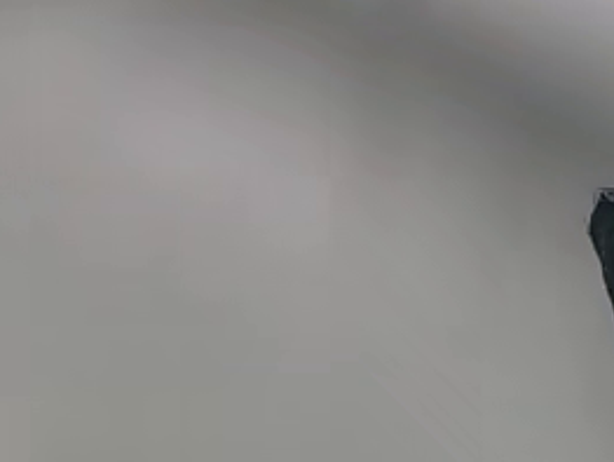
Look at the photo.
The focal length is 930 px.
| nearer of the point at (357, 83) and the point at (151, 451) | the point at (151, 451) |
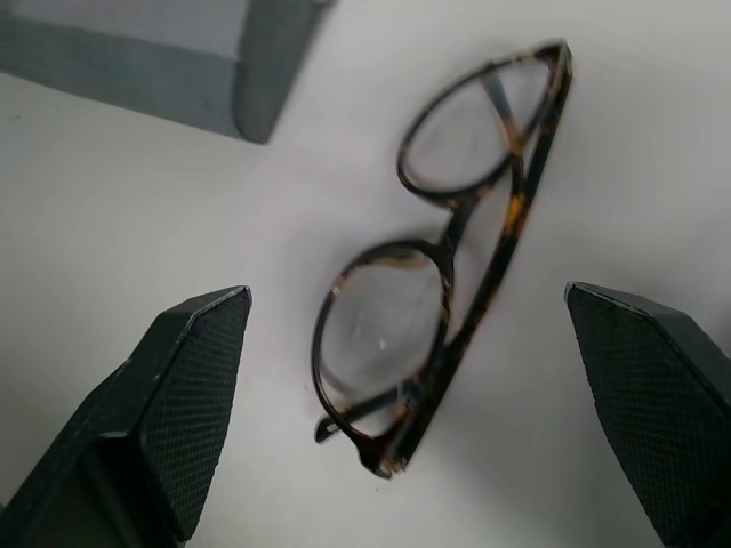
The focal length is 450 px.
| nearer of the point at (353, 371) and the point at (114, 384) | the point at (114, 384) |
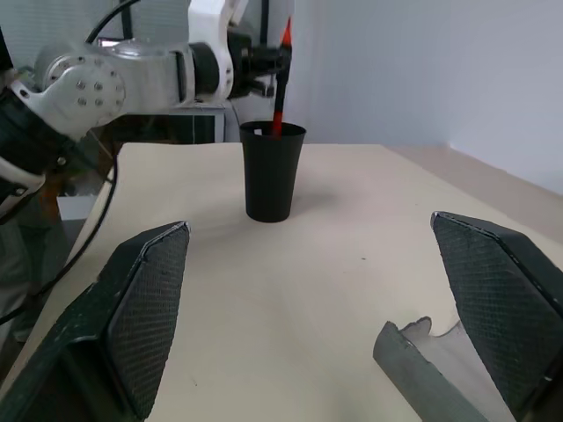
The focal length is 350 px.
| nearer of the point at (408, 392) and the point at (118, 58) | the point at (408, 392) |
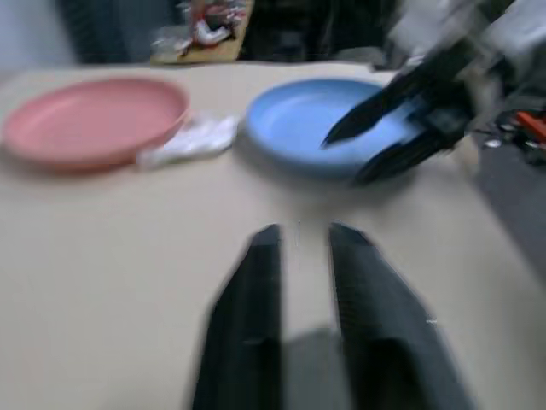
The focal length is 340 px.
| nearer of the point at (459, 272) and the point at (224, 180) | the point at (459, 272) |
